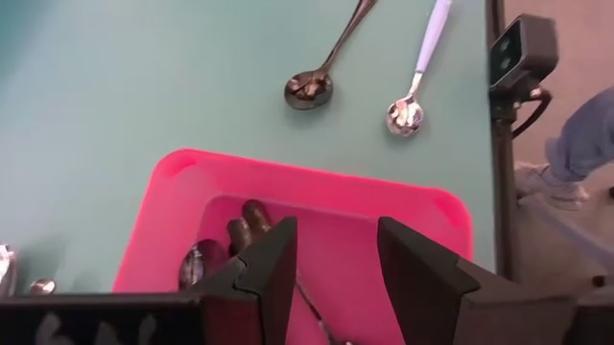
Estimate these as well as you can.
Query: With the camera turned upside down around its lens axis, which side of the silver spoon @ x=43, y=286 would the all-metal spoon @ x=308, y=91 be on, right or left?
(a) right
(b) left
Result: (b) left
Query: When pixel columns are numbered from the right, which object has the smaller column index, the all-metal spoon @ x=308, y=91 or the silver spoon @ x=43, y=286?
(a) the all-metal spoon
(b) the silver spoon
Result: (a) the all-metal spoon
